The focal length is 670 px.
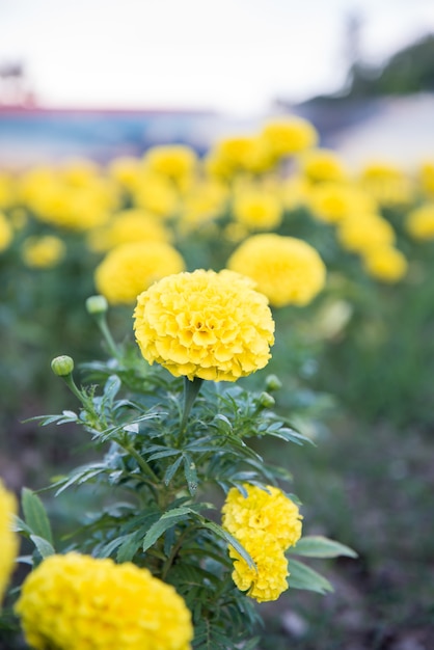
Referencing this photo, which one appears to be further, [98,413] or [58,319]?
[58,319]

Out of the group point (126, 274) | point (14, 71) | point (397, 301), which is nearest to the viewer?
point (126, 274)

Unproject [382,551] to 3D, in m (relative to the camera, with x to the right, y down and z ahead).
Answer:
(0.61, 0.84, 2.46)

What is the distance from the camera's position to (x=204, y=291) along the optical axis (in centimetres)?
111

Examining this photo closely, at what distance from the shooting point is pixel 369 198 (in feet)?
15.6

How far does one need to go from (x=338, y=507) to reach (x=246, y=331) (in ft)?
5.55

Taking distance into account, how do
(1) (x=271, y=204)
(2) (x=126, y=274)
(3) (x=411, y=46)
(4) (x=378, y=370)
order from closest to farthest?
(2) (x=126, y=274), (1) (x=271, y=204), (4) (x=378, y=370), (3) (x=411, y=46)

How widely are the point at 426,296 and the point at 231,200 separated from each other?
181 cm

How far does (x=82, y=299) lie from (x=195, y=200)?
1453 mm

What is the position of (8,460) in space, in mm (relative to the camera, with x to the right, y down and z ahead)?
(-906, 590, 2900)

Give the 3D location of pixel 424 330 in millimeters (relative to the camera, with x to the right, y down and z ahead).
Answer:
(1348, 37, 4336)

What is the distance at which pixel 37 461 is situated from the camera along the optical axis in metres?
2.88

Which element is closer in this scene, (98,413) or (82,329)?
(98,413)

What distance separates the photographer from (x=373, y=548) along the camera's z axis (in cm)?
242

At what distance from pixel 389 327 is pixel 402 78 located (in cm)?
1438

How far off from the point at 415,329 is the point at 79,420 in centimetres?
344

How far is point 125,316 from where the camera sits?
98.3 inches

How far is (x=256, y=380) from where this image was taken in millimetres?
2115

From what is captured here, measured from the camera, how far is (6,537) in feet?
2.73

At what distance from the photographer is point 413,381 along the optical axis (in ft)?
11.8

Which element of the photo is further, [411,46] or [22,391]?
[411,46]

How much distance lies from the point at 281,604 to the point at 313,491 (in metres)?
0.58

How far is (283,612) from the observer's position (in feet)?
7.13
